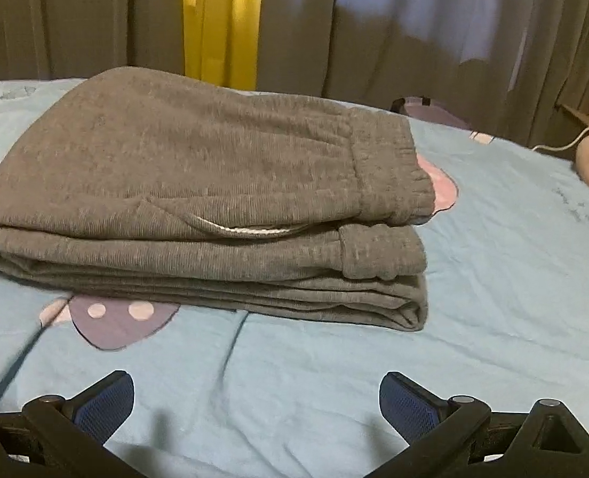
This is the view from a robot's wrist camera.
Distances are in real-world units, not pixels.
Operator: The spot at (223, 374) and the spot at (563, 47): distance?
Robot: 143 cm
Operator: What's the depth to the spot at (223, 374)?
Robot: 21 cm
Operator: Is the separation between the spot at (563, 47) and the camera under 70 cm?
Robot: no
